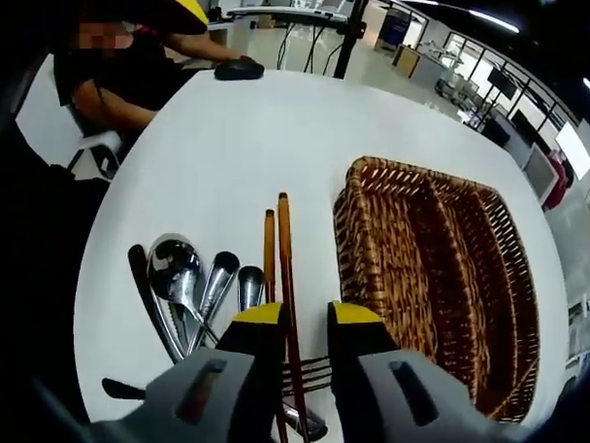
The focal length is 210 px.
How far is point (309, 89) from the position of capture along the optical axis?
12.28 inches

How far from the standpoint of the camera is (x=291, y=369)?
11.1 cm

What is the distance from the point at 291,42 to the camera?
2927 millimetres

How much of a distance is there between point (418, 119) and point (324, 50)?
4.069 metres

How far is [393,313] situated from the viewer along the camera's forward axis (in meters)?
0.138

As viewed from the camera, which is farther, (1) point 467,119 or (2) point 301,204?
(1) point 467,119

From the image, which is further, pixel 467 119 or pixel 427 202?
pixel 467 119

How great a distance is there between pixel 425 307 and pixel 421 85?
4.955 meters

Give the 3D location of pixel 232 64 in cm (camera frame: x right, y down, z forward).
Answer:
(-12.3, -29.1, 28.8)

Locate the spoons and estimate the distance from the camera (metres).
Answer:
[180, 275], 0.128 metres

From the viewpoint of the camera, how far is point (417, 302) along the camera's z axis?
0.467 ft

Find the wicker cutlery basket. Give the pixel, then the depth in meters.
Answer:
(438, 275), 0.141 meters

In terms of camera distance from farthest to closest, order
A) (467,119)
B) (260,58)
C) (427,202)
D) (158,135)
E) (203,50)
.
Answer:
(467,119)
(260,58)
(203,50)
(158,135)
(427,202)

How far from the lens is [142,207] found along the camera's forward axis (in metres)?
0.156

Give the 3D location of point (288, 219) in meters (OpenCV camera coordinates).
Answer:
(-0.005, -0.002, 0.172)

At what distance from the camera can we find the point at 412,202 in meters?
0.185

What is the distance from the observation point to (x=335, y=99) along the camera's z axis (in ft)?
0.996

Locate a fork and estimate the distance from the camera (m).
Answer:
(307,373), 0.114 m

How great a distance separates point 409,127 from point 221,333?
39.8 centimetres

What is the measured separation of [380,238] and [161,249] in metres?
0.186
